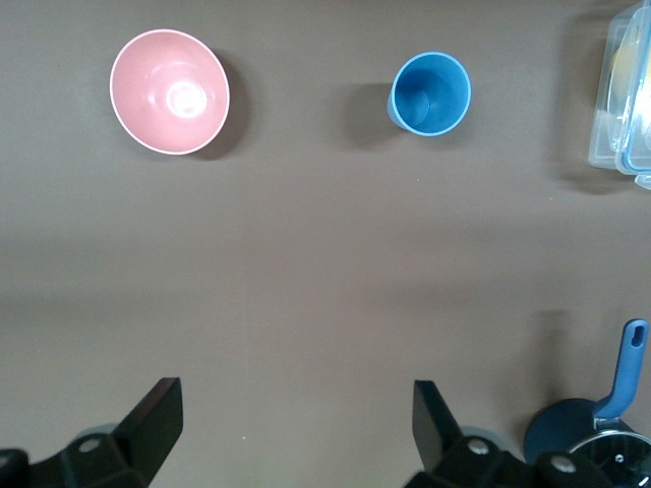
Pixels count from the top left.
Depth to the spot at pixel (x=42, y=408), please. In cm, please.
Along the camera's viewing axis, the spot at pixel (x=42, y=408) is 59.2 centimetres out.
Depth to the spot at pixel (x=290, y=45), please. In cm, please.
Along the camera's viewing axis, the spot at pixel (x=290, y=45) is 48.4 centimetres out.
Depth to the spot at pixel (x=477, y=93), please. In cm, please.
Along the camera's viewing axis, the spot at pixel (x=477, y=93) is 50.4 centimetres out.
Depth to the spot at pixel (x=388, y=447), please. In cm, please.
Along the camera's viewing axis, the spot at pixel (x=388, y=447) is 62.8 centimetres out.
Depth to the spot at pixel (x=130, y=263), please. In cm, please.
Along the camera's viewing axis, the spot at pixel (x=130, y=263) is 54.3 centimetres out.
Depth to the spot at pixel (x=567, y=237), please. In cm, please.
Along the camera's viewing axis, the spot at pixel (x=567, y=237) is 55.3 centimetres out.
